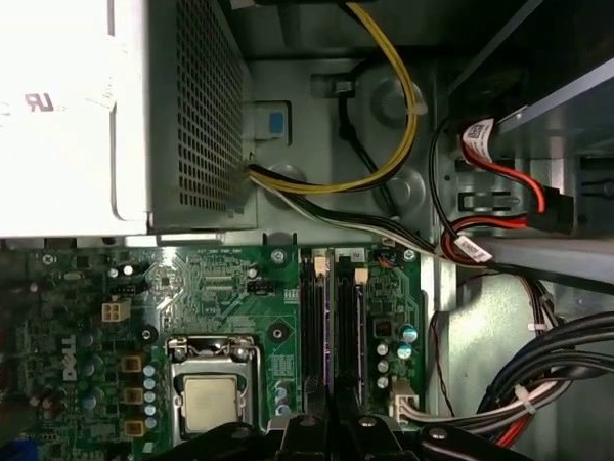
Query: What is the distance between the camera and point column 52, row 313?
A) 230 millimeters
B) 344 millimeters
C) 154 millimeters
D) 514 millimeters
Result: A) 230 millimeters
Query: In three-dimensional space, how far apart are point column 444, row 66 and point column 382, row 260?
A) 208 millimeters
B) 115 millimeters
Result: B) 115 millimeters
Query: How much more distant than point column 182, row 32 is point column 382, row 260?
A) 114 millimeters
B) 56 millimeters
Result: A) 114 millimeters
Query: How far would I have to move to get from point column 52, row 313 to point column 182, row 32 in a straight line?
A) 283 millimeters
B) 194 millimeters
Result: B) 194 millimeters
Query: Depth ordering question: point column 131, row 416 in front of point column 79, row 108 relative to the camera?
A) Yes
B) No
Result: B) No
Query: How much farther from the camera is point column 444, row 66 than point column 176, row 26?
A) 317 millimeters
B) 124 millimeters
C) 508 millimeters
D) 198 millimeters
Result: B) 124 millimeters
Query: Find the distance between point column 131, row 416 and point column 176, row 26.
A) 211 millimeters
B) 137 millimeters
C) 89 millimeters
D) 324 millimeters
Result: A) 211 millimeters
